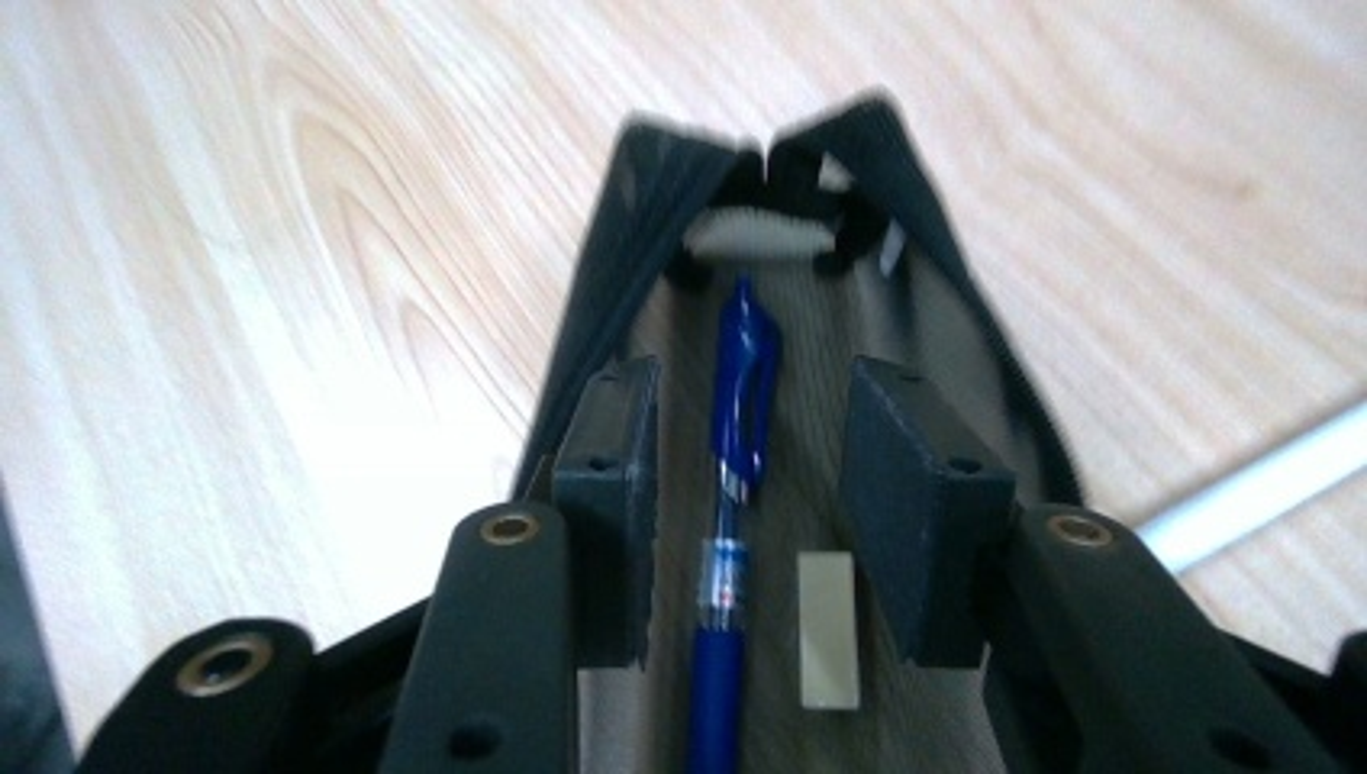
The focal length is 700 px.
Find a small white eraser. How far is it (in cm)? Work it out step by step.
Position in the image: (823, 565)
Opposite edges: (826, 552), (830, 707)
Apparent size = sqrt((830 - 826)^2 + (707 - 552)^2) = 155 px
True size: about 3.5 cm
Depth = focal length * true size / apparent size = 700 * 3.5 / 155 = 15.8 cm
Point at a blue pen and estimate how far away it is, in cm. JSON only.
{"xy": [746, 337], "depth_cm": 19.2}
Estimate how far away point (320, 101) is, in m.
0.243
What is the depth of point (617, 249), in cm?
13.4
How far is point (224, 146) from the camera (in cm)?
23.9
